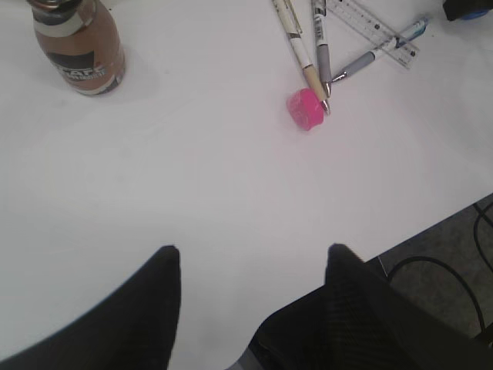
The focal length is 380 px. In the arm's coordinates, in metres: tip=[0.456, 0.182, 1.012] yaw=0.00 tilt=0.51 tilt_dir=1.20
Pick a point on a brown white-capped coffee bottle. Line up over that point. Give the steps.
Brown white-capped coffee bottle: pixel (78, 42)
Spot straight below the gripper: (199, 230)
Error right in the picture ~ -0.093 m
Error up in the picture ~ 0.133 m
Picture right, in the arm's axes = (cos(yaw), sin(yaw)) = (cos(0.00), sin(0.00)) = (1.000, 0.000)
Picture up, in the arm's axes = (-sin(yaw), cos(yaw)) = (0.000, 1.000)
Move = error right * picture right + error up * picture up = -0.093 * (1.000, 0.000) + 0.133 * (0.000, 1.000) = (-0.093, 0.133) m
Target = tip + move = (0.456, 0.182) + (-0.093, 0.133) = (0.363, 0.315) m
Length of the move = sqrt((-0.093)**2 + 0.133**2) = 0.162 m
Lined up to begin with (within 0.02 m)? 0.162 >= 0.02, so no
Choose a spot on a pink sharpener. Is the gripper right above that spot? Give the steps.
Pink sharpener: pixel (306, 109)
Spot straight below the gripper: (199, 230)
Error right in the picture ~ 0.097 m
Error up in the picture ~ 0.116 m
Picture right, in the arm's axes = (cos(yaw), sin(yaw)) = (cos(0.00), sin(0.00)) = (1.000, 0.000)
Picture up, in the arm's axes = (-sin(yaw), cos(yaw)) = (0.000, 1.000)
Move = error right * picture right + error up * picture up = 0.097 * (1.000, 0.000) + 0.116 * (0.000, 1.000) = (0.097, 0.116) m
Target = tip + move = (0.456, 0.182) + (0.097, 0.116) = (0.553, 0.298) m
Length of the move = sqrt(0.097**2 + 0.116**2) = 0.151 m
Lined up (within 0.02 m)? 0.151 >= 0.02, so no
